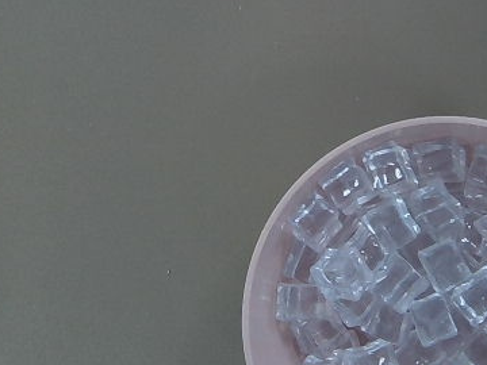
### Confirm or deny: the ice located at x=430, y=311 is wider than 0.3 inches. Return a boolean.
True

